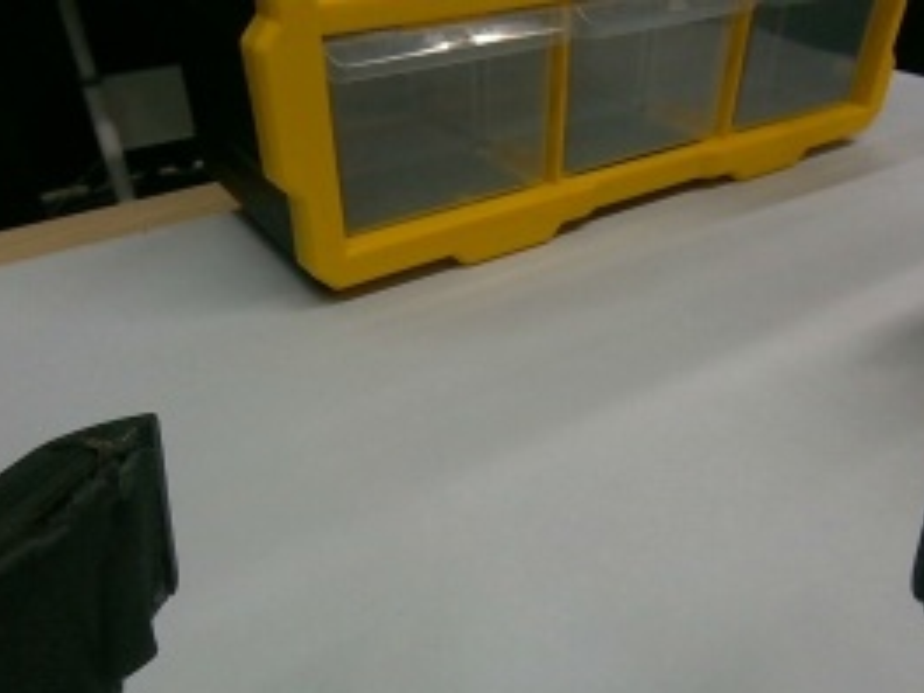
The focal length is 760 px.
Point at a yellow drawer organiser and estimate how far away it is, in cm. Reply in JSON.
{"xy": [428, 127], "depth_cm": 32.8}
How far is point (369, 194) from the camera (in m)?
0.329
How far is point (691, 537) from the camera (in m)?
0.229
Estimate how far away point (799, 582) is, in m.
0.215
